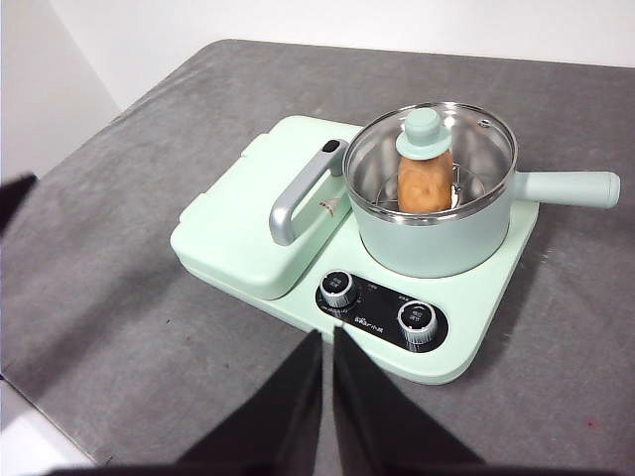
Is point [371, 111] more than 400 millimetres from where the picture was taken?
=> yes
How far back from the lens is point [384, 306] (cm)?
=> It's 42.1 centimetres away.
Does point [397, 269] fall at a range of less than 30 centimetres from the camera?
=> no
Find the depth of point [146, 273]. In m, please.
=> 0.610 metres or so.
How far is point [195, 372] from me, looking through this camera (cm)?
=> Around 49.1 centimetres.
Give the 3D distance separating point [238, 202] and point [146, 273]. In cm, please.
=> Somewhere around 19.0 centimetres.
